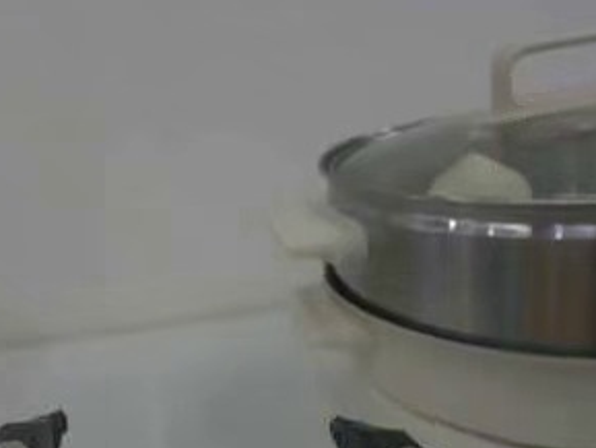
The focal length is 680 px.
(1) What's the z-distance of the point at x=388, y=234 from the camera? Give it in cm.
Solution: 37.2 centimetres or so.
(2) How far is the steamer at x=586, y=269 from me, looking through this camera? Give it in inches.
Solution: Its depth is about 12.7 inches.
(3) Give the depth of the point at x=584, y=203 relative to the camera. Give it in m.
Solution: Around 0.318 metres.
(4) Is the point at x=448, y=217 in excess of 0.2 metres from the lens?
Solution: yes
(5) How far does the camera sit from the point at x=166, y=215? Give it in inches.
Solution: 28.3 inches or so.
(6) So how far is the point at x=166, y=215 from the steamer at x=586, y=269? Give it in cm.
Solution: That's roughly 47.9 centimetres.
